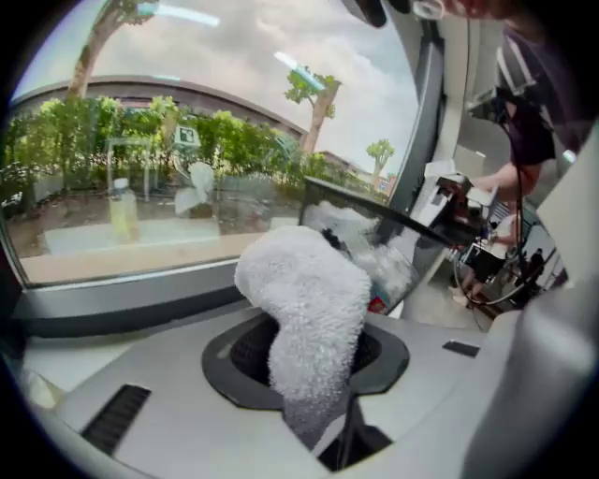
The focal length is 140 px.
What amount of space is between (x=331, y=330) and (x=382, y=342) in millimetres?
28

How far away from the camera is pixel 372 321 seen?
0.245ft

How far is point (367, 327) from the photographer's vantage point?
0.069m

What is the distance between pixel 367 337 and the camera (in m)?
0.064

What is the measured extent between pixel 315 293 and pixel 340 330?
22mm

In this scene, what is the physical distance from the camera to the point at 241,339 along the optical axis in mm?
61

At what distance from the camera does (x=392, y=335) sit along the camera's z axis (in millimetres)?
61

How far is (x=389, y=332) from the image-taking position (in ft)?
0.207

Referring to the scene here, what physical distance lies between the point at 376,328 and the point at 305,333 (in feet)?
0.139

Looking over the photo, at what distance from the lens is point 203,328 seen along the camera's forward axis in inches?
2.46

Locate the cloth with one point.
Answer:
(305, 290)

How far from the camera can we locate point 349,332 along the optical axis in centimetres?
6.1

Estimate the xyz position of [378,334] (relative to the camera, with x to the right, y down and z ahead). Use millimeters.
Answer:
(42, 52, 63)

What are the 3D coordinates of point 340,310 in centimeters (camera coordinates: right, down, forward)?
(1.9, 3.5, 6.4)

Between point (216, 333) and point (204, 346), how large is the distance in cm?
1.1
